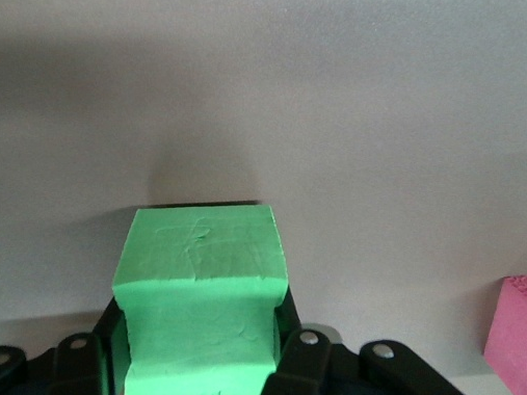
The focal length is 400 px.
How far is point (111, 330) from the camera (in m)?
0.123
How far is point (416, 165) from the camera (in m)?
0.192
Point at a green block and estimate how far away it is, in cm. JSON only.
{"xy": [201, 283], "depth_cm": 13.3}
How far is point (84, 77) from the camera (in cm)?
16.8
